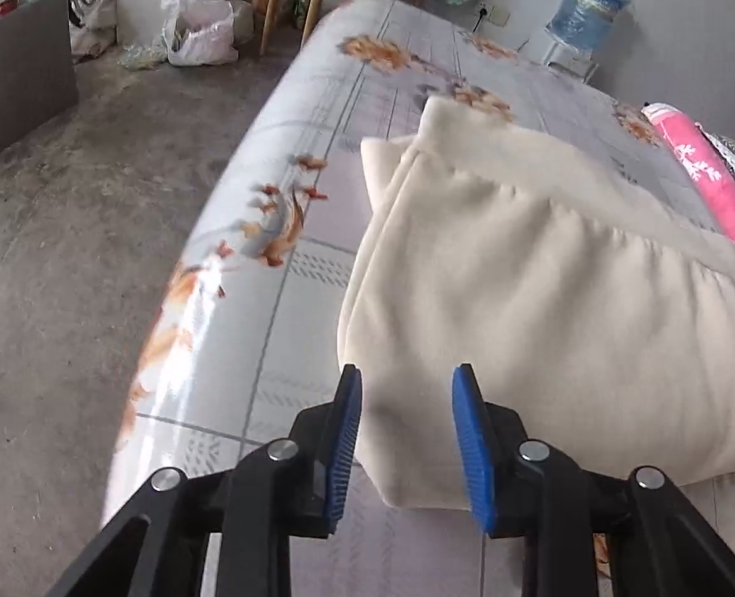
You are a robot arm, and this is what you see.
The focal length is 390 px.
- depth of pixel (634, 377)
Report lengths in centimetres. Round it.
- 15 centimetres.
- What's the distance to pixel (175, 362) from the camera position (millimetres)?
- 146 millimetres.
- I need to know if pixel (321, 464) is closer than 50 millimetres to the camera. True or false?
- False.
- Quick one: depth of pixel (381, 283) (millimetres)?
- 158 millimetres.
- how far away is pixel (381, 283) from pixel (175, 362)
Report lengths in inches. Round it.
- 4 inches.
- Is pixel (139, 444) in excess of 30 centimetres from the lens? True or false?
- False.
